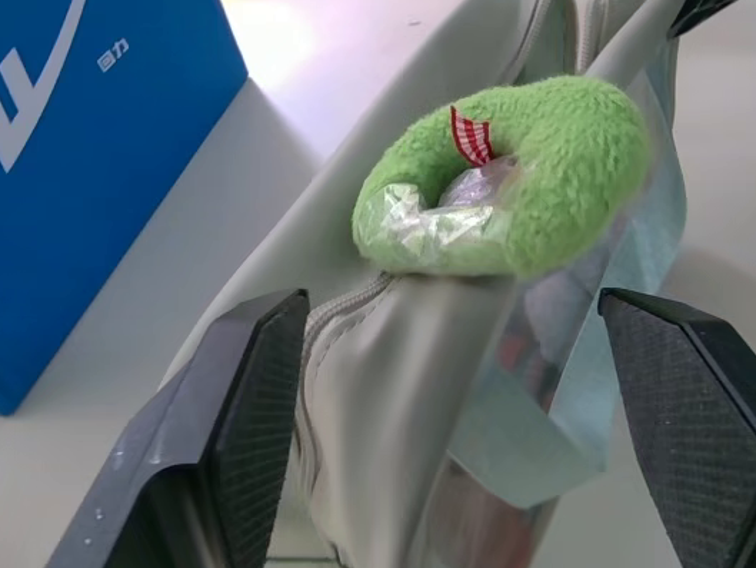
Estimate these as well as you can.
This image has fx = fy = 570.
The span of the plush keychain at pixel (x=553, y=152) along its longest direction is 7 cm.
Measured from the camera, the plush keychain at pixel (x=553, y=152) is 10 cm away.
